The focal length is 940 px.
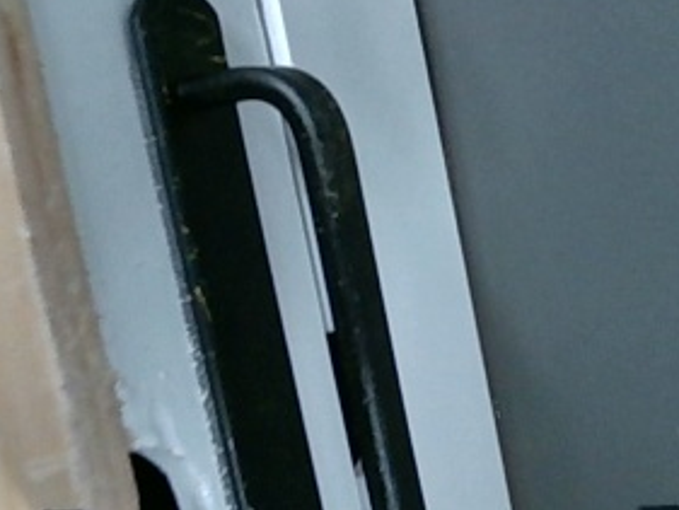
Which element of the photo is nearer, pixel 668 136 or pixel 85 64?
pixel 85 64

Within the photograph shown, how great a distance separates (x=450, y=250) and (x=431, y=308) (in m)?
0.030

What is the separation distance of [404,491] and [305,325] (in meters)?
0.057

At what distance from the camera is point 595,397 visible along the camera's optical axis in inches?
13.39

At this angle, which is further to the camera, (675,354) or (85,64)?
(675,354)

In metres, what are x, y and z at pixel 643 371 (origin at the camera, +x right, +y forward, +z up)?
(0.110, 0.331, -0.042)

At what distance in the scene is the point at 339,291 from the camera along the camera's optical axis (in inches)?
7.50

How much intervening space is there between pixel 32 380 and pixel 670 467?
0.812 ft

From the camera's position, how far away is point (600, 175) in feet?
1.062

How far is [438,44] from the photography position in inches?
13.39

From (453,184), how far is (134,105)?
0.180 m

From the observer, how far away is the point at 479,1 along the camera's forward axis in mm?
330

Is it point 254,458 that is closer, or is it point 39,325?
point 39,325

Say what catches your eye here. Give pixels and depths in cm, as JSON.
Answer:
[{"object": "black bar handle", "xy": [346, 351], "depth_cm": 19.3}]

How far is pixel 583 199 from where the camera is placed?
0.328 m

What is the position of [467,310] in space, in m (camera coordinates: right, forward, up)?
(0.047, 0.342, -0.020)

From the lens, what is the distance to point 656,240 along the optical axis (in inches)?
12.59

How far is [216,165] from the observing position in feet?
0.670
